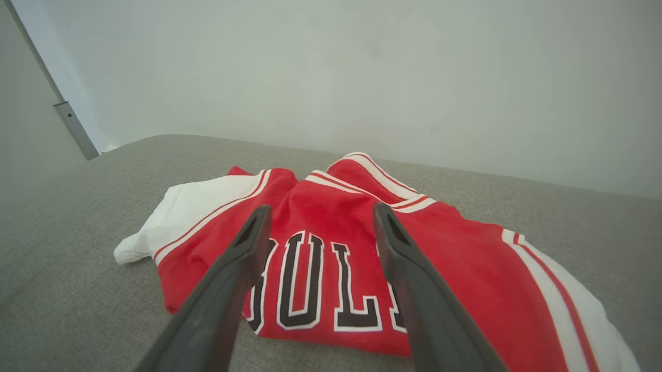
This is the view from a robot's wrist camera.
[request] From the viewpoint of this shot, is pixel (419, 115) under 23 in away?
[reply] yes
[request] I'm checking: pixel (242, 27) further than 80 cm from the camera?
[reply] no
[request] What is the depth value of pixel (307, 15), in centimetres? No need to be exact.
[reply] 44
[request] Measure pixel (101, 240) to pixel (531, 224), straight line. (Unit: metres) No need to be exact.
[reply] 0.40
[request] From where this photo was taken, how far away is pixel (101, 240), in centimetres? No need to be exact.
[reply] 24
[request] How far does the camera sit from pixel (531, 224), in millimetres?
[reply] 224
